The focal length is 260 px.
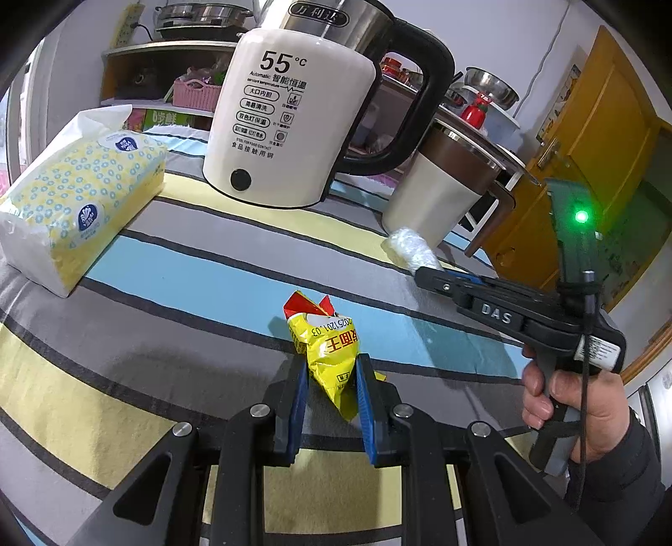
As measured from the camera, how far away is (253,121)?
165mm

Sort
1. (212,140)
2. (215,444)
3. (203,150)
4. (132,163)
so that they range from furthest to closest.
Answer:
(203,150)
(212,140)
(132,163)
(215,444)

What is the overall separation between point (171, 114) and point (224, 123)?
875 millimetres

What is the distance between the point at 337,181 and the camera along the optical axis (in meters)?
0.323

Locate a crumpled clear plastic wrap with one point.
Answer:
[408,250]

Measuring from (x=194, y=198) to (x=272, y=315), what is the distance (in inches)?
5.36

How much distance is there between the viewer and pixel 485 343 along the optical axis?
0.219 metres

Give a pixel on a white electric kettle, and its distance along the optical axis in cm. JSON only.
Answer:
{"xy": [290, 126], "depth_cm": 17.2}

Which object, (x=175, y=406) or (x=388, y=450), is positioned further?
(x=175, y=406)

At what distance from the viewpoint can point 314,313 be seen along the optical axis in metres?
0.121

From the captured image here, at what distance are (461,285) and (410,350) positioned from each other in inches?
2.28

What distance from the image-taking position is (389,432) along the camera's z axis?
0.073 meters

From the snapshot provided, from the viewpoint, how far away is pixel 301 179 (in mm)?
219

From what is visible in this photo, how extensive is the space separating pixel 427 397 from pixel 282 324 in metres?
0.105

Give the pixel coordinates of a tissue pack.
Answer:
(80, 193)

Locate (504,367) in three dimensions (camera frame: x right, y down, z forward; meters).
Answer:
(0.170, 0.073, 0.208)

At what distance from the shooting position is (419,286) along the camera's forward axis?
0.216 meters

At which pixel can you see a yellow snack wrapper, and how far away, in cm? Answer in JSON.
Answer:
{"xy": [330, 353], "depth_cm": 11.2}

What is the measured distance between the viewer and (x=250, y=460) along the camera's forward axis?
56 millimetres

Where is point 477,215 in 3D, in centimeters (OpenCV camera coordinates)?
(62.3, -33.7, 95.6)

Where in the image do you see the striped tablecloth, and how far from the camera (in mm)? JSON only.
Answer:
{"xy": [177, 269], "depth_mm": 142}

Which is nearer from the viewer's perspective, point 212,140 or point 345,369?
point 345,369
